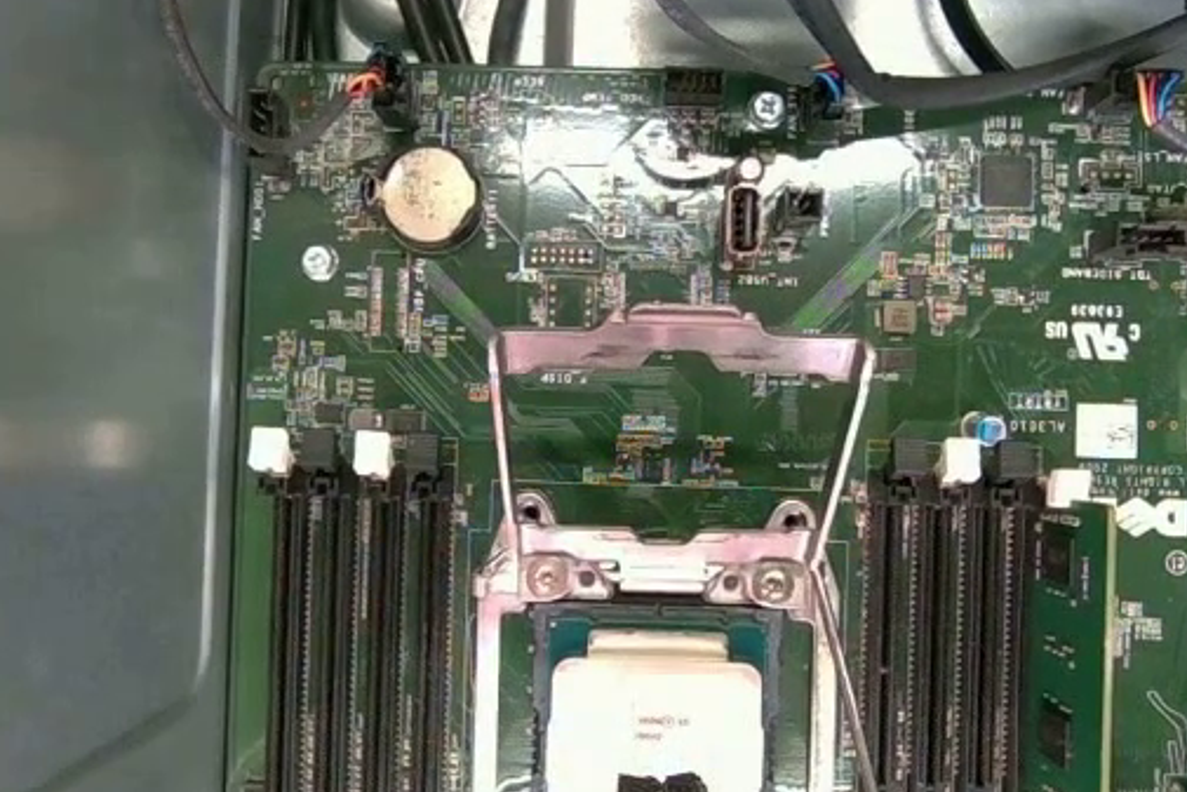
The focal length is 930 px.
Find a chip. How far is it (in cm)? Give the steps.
Position in the image: (654, 703)
Edges: (544, 748), (765, 748)
Size in the image = 765 - 544 = 221 px
Physical size ≈ 4.5 cm
Distance = focal length * physical size / size in the image = 930 * 4.5 / 221 = 18.9 cm
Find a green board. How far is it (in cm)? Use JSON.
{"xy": [988, 297], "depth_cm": 19.7}
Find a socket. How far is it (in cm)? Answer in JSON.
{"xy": [546, 739], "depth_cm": 19.0}
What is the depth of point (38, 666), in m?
0.135
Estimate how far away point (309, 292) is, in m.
0.199
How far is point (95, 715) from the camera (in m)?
0.151
